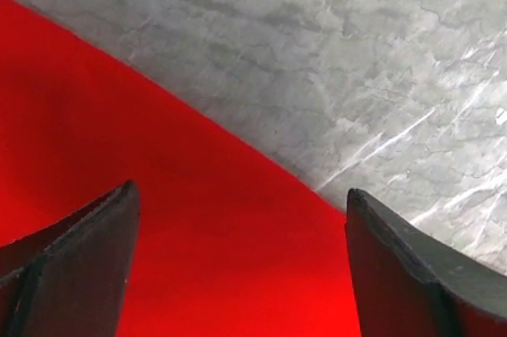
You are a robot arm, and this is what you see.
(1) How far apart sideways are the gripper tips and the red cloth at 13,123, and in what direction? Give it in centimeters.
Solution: 6.1 centimeters left
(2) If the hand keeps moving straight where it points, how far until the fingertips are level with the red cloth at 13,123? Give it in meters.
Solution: 0.009 meters
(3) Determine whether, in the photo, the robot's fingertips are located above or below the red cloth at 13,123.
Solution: below
